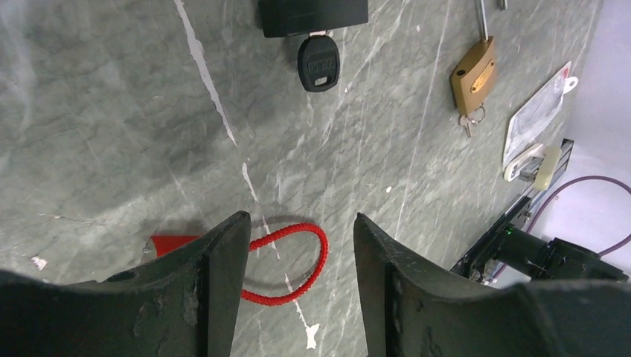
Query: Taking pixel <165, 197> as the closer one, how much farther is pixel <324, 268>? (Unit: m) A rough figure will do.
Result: 0.11 m.
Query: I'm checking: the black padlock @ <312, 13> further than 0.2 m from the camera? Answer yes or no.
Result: No.
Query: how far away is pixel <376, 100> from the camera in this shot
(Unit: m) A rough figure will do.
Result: 0.24 m.
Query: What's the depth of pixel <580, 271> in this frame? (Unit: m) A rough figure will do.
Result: 0.44 m.
